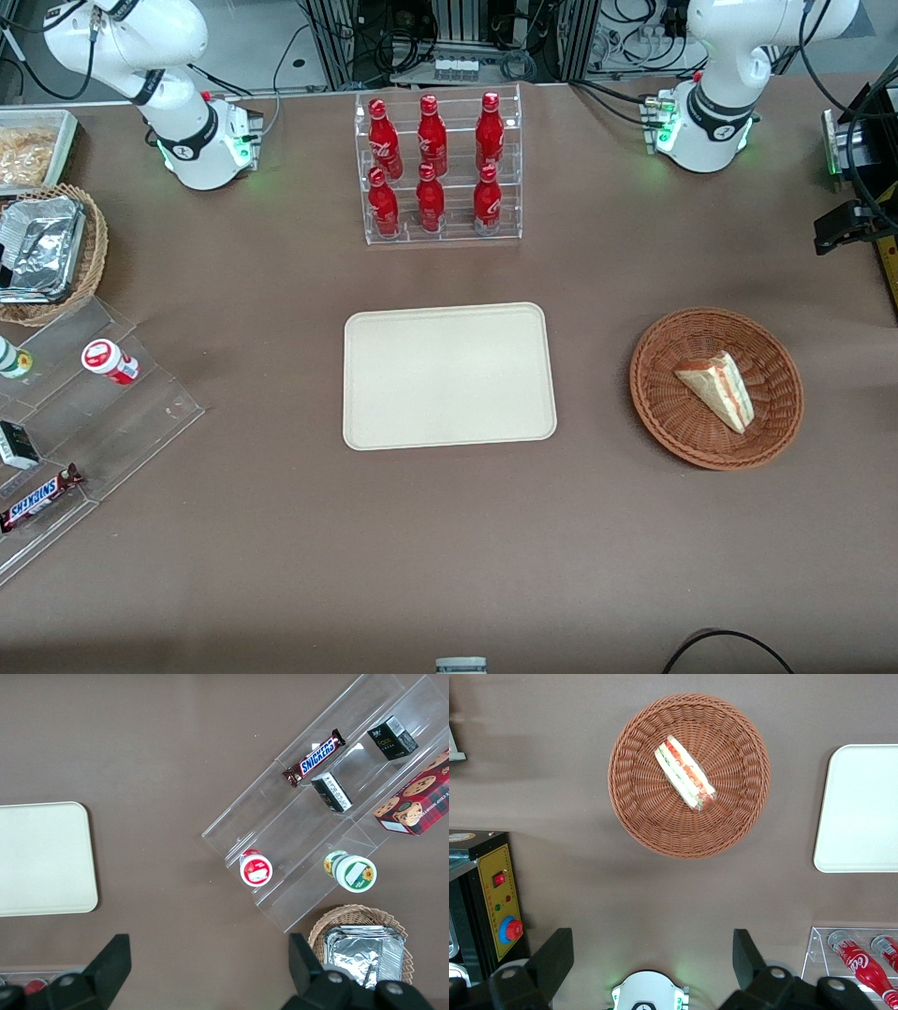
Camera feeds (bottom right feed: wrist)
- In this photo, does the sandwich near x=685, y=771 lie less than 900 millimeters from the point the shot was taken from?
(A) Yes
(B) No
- (A) Yes
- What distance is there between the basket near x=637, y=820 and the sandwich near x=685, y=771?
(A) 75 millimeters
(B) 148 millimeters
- (B) 148 millimeters
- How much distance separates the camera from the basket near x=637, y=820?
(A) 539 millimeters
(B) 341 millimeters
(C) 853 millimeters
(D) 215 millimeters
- (A) 539 millimeters
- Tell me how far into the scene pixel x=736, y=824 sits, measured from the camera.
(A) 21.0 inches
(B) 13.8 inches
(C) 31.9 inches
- (A) 21.0 inches
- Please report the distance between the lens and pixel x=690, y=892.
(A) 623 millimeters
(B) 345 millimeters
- (A) 623 millimeters
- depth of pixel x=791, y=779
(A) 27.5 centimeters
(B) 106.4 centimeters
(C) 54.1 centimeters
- (C) 54.1 centimeters
